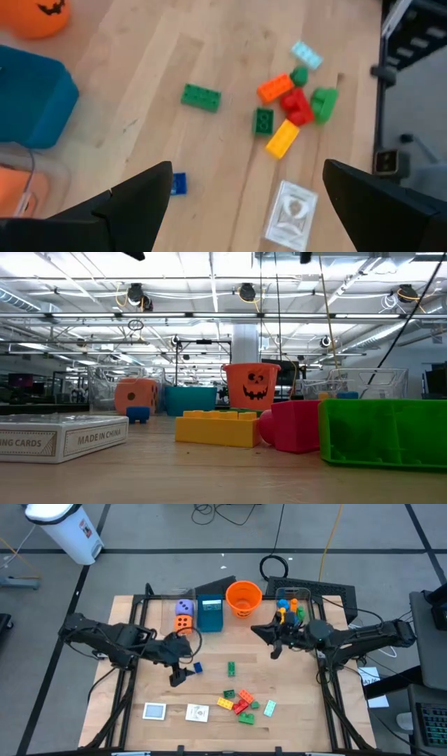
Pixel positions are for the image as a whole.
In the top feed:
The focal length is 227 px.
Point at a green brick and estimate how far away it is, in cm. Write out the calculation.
Position in the image: (201, 97)
Endpoints: (183, 92), (219, 103)
Span in pixels = sqrt((219 - 183)^2 + (103 - 92)^2) = 38 px
Actual span: about 6.3 cm
Depth = focal length * actual span / span in pixels = 227 * 6.3 / 38 = 37.6 cm
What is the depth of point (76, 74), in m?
0.376
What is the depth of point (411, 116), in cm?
153.6
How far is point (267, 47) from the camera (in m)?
0.456
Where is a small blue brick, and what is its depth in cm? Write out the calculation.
Position in the image: (179, 183)
Endpoints: (179, 172), (179, 195)
Span in pixels = 195 - 172 = 23 px
Actual span: about 3.2 cm
Depth = focal length * actual span / span in pixels = 227 * 3.2 / 23 = 31.6 cm
